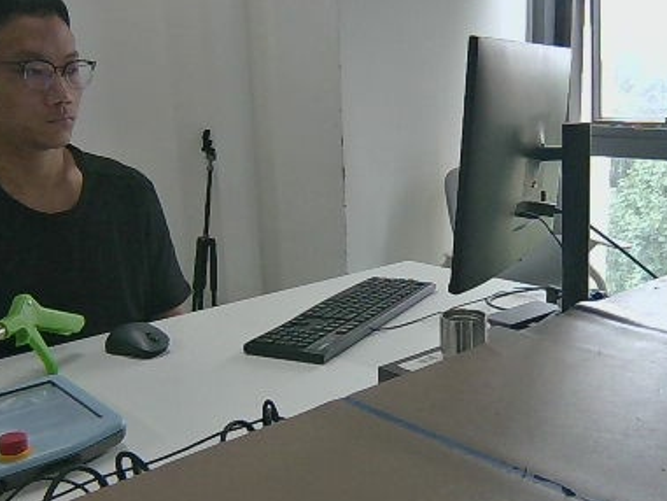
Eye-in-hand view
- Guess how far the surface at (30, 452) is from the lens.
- ~0.87 m
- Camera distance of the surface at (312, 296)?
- ~1.55 m
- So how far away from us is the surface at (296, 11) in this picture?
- ~2.38 m
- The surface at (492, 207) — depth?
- ~1.06 m
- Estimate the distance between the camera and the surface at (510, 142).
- ~1.09 m
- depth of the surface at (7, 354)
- ~1.26 m
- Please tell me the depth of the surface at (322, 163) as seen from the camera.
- ~2.42 m
